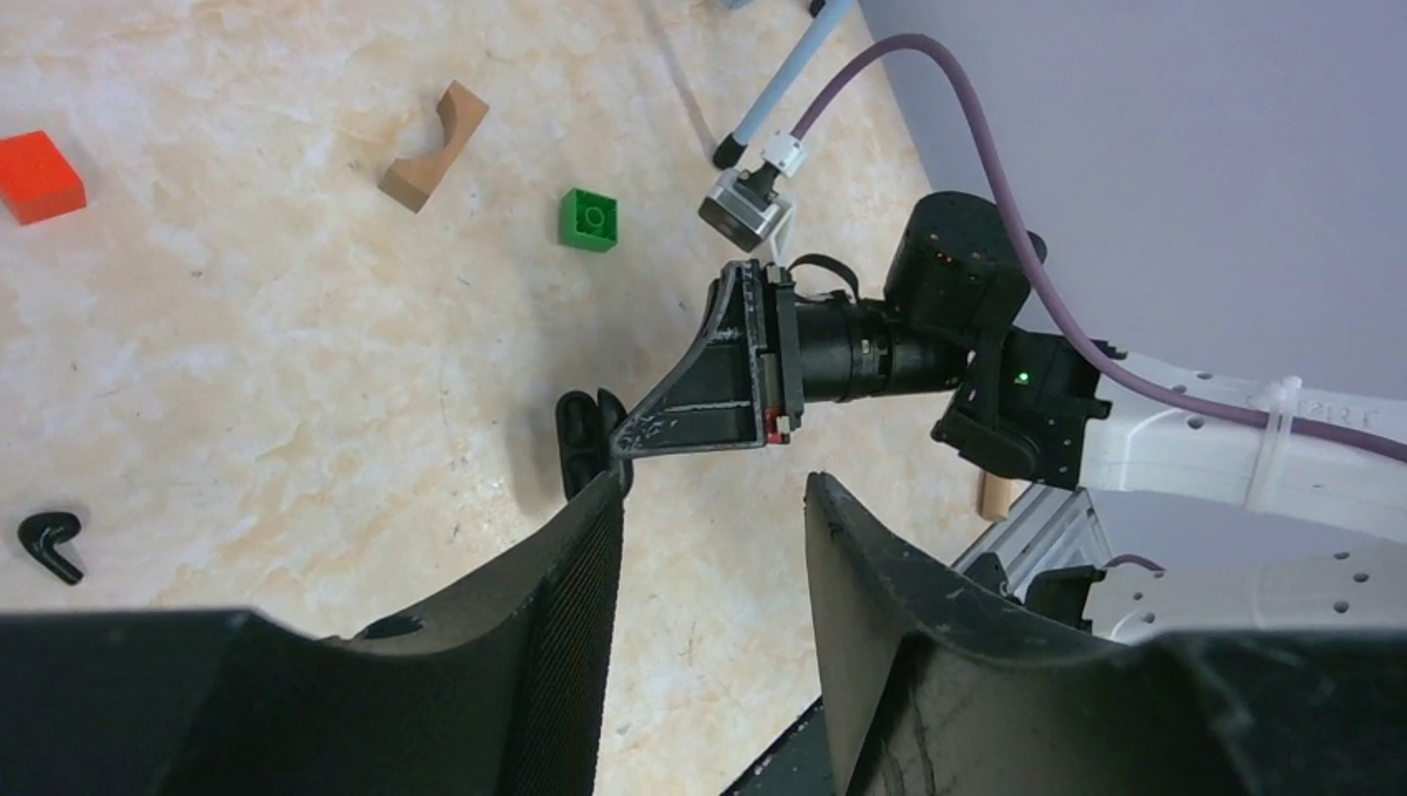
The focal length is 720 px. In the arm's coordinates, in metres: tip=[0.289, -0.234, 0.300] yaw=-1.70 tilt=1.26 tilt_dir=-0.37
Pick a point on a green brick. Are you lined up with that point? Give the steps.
Green brick: at (588, 208)
Where the gripper would land if lowered straight down: (387, 569)
Gap right in the picture ≈ 0.083 m
Gap up in the picture ≈ 0.228 m
Picture right, in the arm's axes = (cos(yaw), sin(yaw)) = (cos(-1.70), sin(-1.70)) = (-0.129, -0.992)
Picture up, in the arm's axes = (-sin(yaw), cos(yaw)) = (0.992, -0.129)
Move = gap right * picture right + gap up * picture up = 0.083 * (-0.129, -0.992) + 0.228 * (0.992, -0.129) = (0.215, -0.112) m
Goal = tip + move = (0.289, -0.234) + (0.215, -0.112) = (0.504, -0.346) m
Distance to move = sqrt(0.215^2 + (-0.112)^2) = 0.242 m
Lined up (within 0.02 m)? 0.242 >= 0.02, so no
